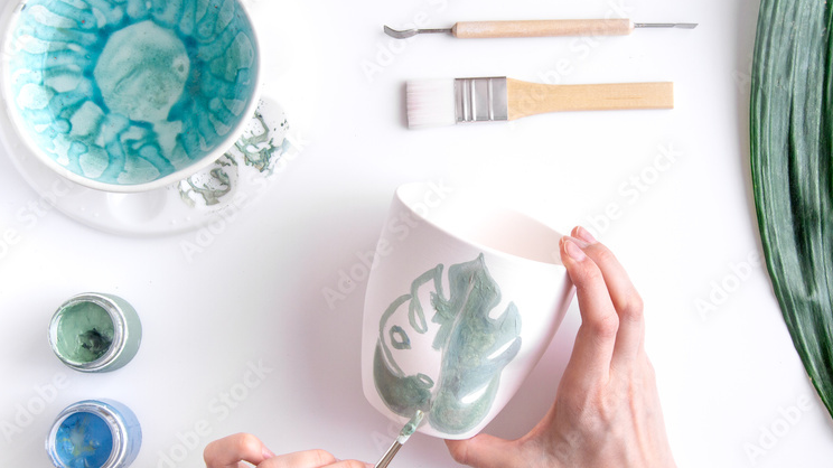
From the viewpoint of this photo, the white ceramic cup at pixel <458, 307> is 321 mm away.
The length of the double-ended clay sculpting tool at pixel <536, 29> is about 157 mm.
A grasp on the white ceramic cup at pixel <458, 307> requires a jaw opening of about 80 mm.
The double-ended clay sculpting tool at pixel <536, 29> is at a depth of 400 mm.
The true width of the double-ended clay sculpting tool at pixel <536, 29> is 8 mm.
As the crow flies, the white ceramic cup at pixel <458, 307> to the double-ended clay sculpting tool at pixel <536, 29> is 159 mm.
The 3D distance between the glass paint jar at pixel <94, 439> and the white bowl with blue paint at pixel <129, 65> comes to 181 mm.
